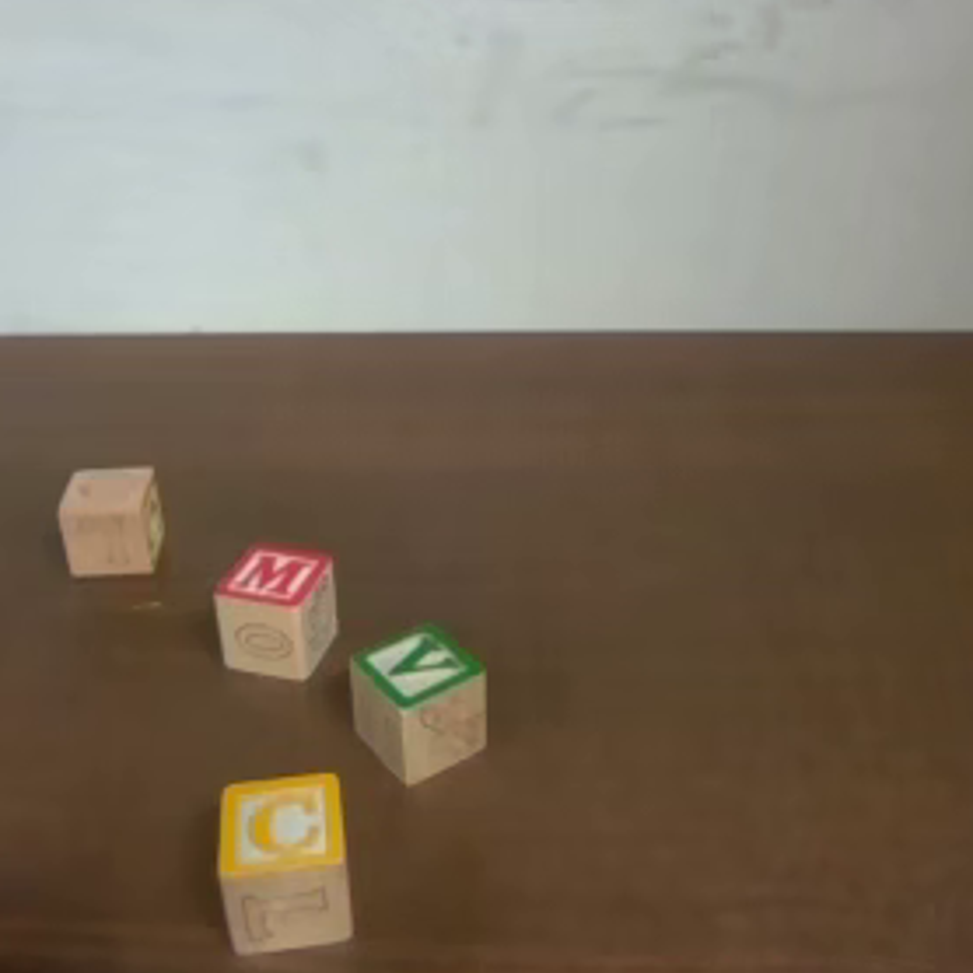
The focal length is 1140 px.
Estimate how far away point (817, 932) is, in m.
0.290
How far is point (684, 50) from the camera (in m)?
0.553
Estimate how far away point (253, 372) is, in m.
0.589
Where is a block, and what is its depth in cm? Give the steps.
Location: (288, 908)
Opposite edges: (273, 782), (291, 946)
Apparent size = sqrt((291 - 273)**2 + (946 - 782)**2) = 165 px
Actual size ~ 4.0 cm
Depth = focal length * actual size / apparent size = 1140 * 4.0 / 165 = 27.6 cm
